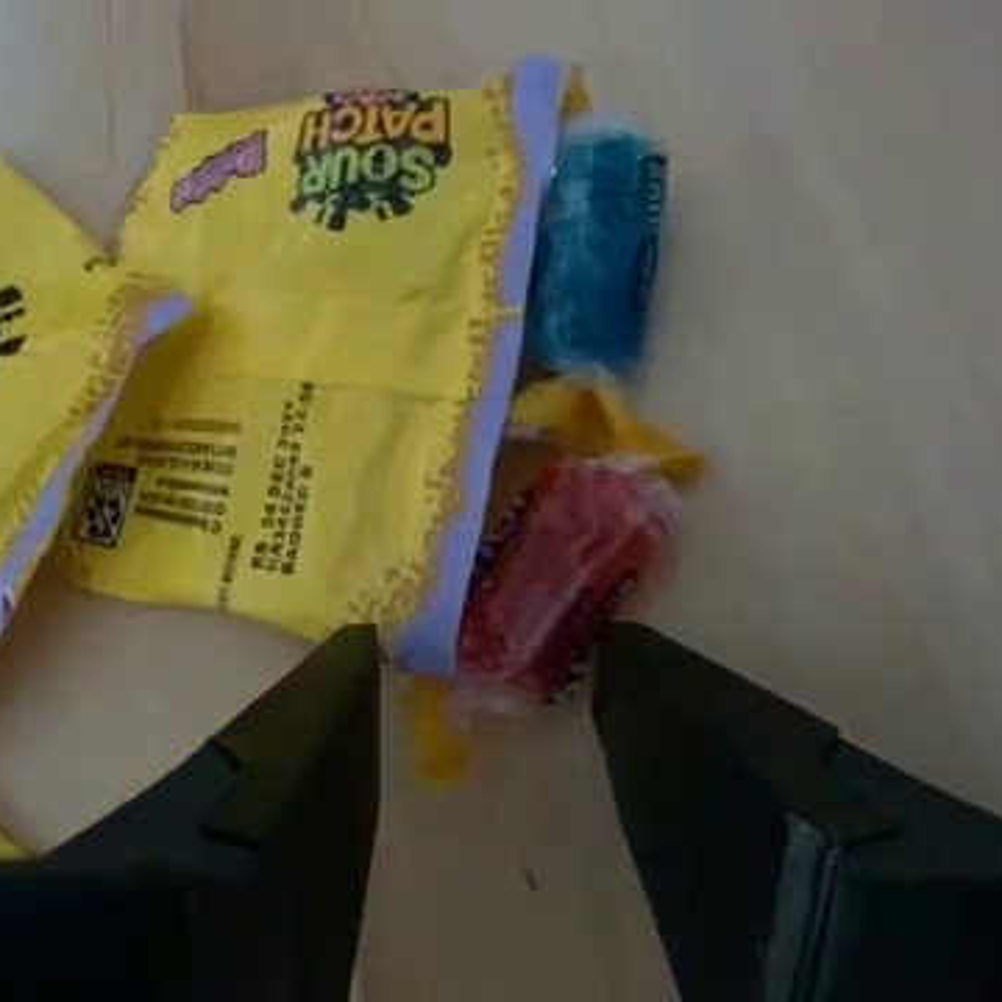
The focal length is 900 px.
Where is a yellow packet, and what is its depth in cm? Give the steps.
Position in the image: (285, 485)
Opposite edges: (255, 616), (362, 89)
Apparent size = sqrt((362 - 255)^2 + (616 - 89)^2) = 538 px
Physical size ≈ 7.2 cm
Depth = focal length * physical size / apparent size = 900 * 7.2 / 538 = 12.0 cm
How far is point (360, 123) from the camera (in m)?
0.12
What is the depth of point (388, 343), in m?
0.11
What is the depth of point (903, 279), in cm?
10.8
